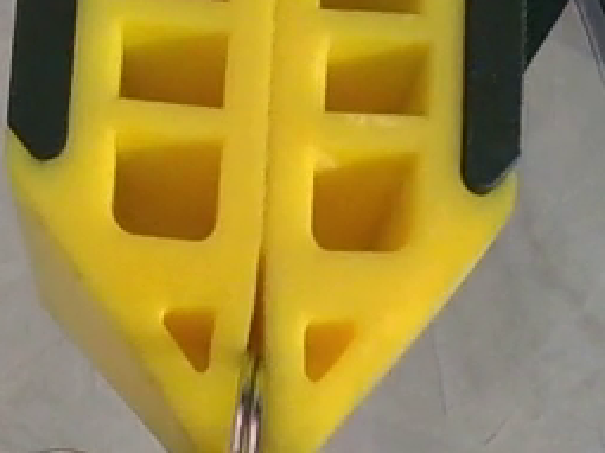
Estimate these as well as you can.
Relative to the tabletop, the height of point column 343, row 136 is 283 millimetres.
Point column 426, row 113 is 281 millimetres above the tabletop.
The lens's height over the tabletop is 359 millimetres.
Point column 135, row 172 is 285 millimetres above the tabletop.
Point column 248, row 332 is 279 millimetres above the tabletop.
